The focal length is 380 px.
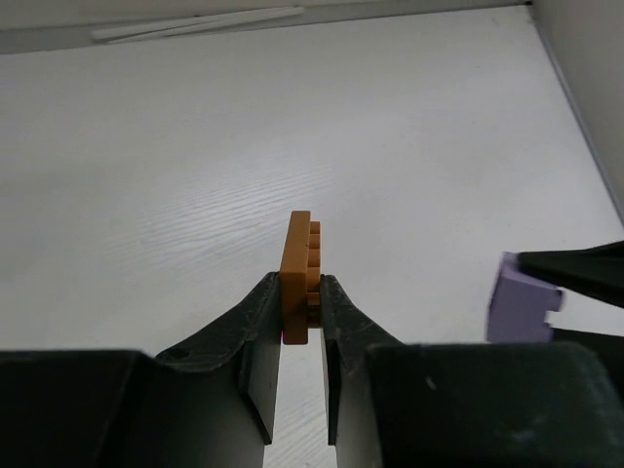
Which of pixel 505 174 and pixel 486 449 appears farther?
pixel 505 174

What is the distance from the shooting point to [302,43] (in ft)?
1.426

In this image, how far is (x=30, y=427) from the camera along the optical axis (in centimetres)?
3.0

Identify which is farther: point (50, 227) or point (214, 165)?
point (214, 165)

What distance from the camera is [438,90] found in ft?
1.710

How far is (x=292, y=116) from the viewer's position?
40.9 centimetres

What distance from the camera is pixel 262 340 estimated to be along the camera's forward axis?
89mm

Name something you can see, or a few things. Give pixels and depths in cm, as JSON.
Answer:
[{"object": "flat orange lego", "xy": [299, 268], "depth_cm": 13.7}]

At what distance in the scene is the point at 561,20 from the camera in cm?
70.3

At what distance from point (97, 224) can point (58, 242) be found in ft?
0.099

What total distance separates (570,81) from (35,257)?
34.83 inches

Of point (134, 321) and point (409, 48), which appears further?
point (409, 48)

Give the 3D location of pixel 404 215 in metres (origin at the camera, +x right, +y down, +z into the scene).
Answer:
(0.105, -0.028, 0.450)

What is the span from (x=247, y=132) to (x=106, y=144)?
0.418 feet

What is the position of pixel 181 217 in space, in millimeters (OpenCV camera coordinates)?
(-118, -19, 337)

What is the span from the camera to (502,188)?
541mm

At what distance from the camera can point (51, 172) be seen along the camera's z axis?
30.0 cm

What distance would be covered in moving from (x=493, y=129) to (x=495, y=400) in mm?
609
